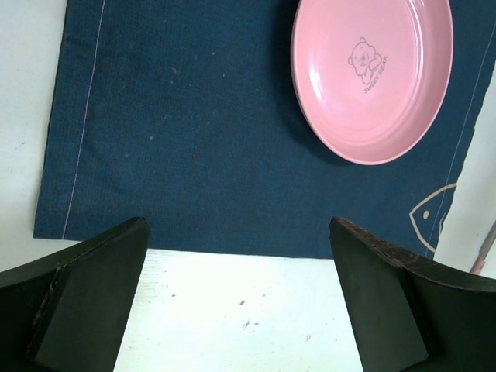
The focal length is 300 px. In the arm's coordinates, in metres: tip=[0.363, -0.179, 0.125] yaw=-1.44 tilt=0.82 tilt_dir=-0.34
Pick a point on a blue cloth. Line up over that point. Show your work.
Blue cloth: pixel (180, 129)
Spot straight below the gripper: (184, 188)
Gap right in the image ≈ -0.001 m
Gap up in the image ≈ 0.048 m
Image right, in the arm's axes = (cos(yaw), sin(yaw)) = (cos(-1.44), sin(-1.44)) = (0.130, -0.991)
Image up, in the arm's axes = (-sin(yaw), cos(yaw)) = (0.991, 0.130)
Move = gap right * image right + gap up * image up = -0.001 * (0.130, -0.991) + 0.048 * (0.991, 0.130) = (0.047, 0.007) m
New position = tip + move = (0.363, -0.179) + (0.047, 0.007) = (0.410, -0.172) m
Length of the move = sqrt(0.047^2 + 0.007^2) = 0.048 m
Lined up to begin with (within 0.02 m)? 0.048 >= 0.02, so no
